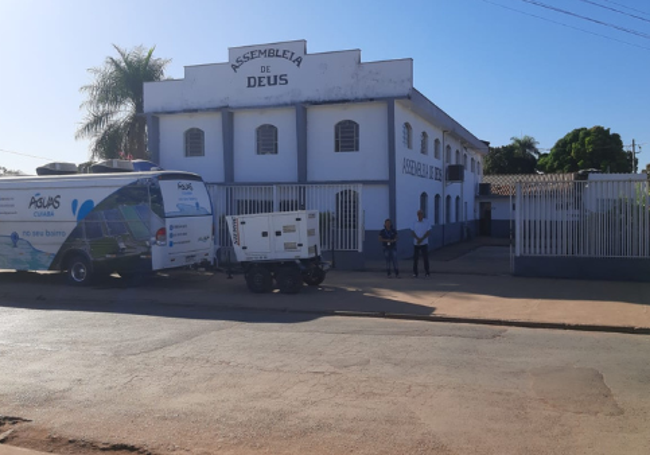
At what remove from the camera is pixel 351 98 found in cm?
2008

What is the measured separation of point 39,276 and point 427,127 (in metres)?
14.7

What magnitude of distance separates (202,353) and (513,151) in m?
58.2

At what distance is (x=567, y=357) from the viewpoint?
8.21 meters

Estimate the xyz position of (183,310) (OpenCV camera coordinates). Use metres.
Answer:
(-2.78, 1.63, 12.44)

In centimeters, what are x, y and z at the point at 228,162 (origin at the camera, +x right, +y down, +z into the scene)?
(-337, -227, 2183)

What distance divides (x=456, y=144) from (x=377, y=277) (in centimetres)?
1668

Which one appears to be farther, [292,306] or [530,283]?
[530,283]

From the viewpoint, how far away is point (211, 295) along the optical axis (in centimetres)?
1409

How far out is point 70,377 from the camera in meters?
7.43

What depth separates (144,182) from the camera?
14.4m

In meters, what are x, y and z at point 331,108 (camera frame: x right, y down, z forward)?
(0.22, -3.93, 20.68)

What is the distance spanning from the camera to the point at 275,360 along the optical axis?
26.6ft

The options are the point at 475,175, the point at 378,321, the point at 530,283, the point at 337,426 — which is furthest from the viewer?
the point at 475,175

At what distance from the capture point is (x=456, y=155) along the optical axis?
3178 cm

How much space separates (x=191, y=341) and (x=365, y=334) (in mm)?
2624

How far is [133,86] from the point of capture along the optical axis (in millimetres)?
28820

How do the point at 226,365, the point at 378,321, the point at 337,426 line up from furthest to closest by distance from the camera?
the point at 378,321 → the point at 226,365 → the point at 337,426

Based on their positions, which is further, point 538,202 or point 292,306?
point 538,202

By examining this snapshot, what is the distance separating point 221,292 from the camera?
1451 centimetres

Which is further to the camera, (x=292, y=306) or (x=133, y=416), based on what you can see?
(x=292, y=306)

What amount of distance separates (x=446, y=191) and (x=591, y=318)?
17.9 meters

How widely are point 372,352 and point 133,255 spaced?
7.97 meters
